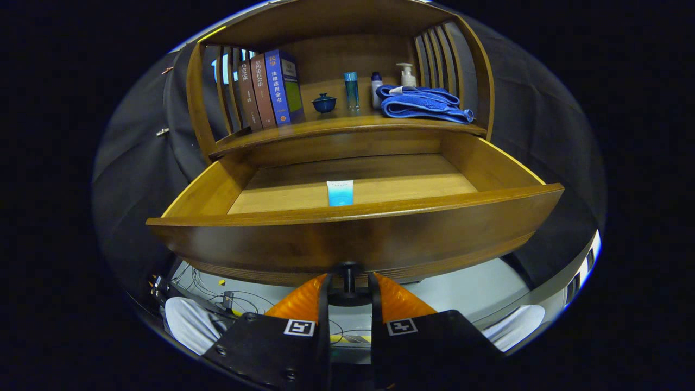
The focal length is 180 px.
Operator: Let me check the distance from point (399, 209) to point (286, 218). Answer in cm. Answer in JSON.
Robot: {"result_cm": 7.0}
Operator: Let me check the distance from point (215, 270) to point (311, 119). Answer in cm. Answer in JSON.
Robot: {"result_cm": 36.6}
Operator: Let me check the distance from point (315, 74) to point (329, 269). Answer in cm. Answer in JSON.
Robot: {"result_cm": 61.6}
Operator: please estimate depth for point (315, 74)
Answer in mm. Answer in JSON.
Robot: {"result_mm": 419}
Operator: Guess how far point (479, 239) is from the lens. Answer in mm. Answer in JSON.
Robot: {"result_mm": 126}
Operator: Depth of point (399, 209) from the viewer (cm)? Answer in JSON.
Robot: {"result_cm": 10.4}
